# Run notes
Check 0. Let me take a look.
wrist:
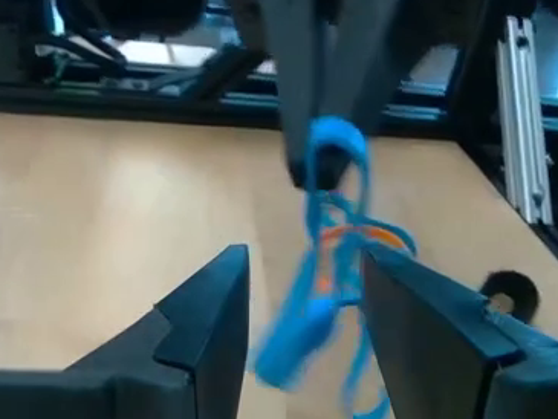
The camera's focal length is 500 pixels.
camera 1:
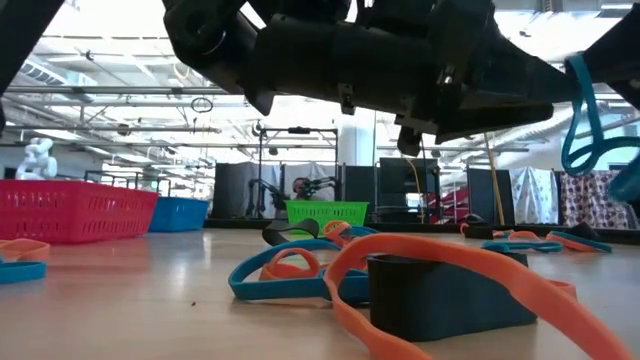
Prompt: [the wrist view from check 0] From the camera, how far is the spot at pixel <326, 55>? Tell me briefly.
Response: Around 11.4 centimetres.

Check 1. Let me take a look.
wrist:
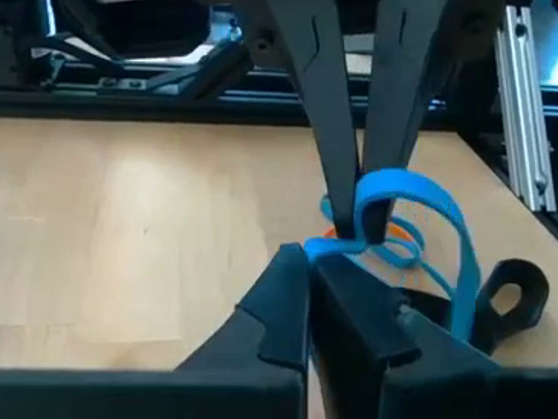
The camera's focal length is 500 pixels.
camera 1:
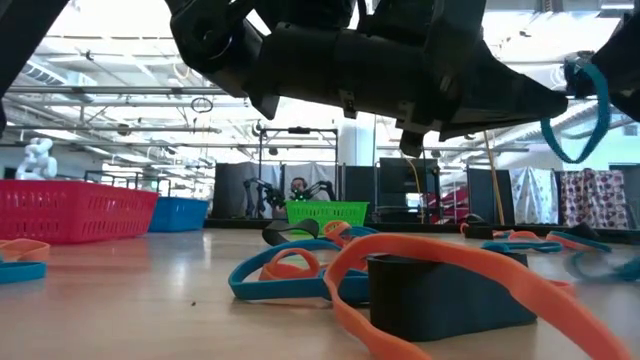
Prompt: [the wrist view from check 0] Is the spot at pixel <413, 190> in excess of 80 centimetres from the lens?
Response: no

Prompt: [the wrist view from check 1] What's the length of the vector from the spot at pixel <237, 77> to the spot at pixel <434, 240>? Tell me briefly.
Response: roughly 18.3 centimetres

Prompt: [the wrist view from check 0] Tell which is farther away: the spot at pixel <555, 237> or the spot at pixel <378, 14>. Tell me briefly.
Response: The spot at pixel <555, 237> is more distant.

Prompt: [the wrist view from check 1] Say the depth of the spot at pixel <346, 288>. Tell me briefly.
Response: Close to 8.3 centimetres.

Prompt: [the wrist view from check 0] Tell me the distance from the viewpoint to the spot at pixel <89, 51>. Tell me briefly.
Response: It's about 37.0 centimetres away.

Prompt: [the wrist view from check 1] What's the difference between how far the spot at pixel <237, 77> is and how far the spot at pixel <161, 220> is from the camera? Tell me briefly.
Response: Approximately 8.5 centimetres.

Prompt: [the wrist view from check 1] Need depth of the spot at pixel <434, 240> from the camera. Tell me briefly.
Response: Close to 29.8 centimetres.

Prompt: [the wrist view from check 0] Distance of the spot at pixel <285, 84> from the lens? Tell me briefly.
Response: That's 10.8 centimetres.

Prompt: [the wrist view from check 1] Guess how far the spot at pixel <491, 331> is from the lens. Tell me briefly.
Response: 22.9 centimetres.

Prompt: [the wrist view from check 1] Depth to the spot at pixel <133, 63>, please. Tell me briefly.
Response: About 39.5 centimetres.

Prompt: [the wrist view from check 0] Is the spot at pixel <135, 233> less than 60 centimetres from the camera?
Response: yes

